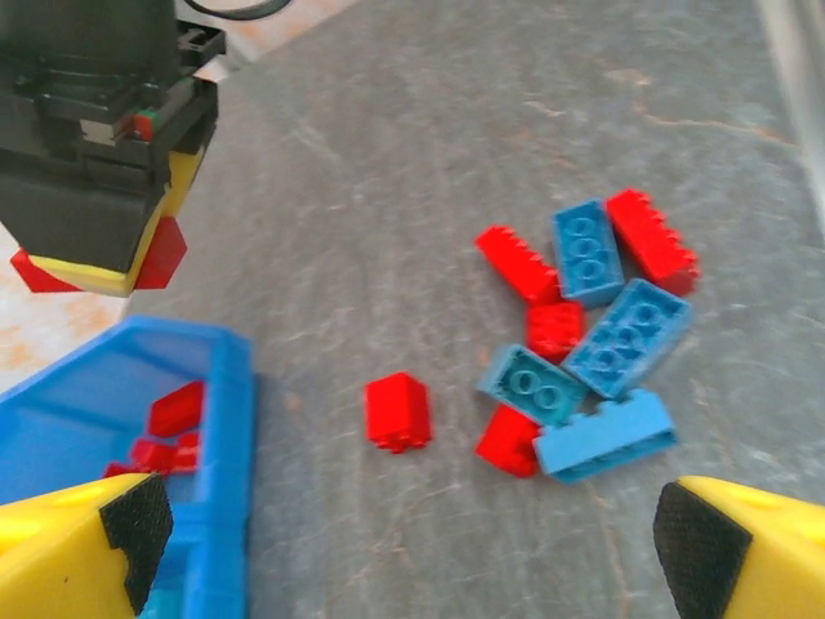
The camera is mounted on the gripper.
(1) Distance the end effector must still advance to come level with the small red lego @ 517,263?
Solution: The small red lego @ 517,263: 235 millimeters.
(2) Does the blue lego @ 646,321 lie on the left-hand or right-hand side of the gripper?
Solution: Right, as far as I can tell.
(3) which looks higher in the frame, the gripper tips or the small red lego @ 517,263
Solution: In the frame, the small red lego @ 517,263 appears higher than the gripper tips.
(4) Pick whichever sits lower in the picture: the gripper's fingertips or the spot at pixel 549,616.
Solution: The spot at pixel 549,616 is lower in the picture.
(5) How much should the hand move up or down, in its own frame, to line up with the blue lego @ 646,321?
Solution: You'd move 54 millimeters down.
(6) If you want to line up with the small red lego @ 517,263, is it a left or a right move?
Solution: From what I can see, right.
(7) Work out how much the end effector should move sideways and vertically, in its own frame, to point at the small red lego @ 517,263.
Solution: You'd move 66 millimeters right and 42 millimeters down.
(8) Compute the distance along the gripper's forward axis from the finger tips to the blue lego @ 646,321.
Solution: Roughly 179 millimeters ahead of the tips.
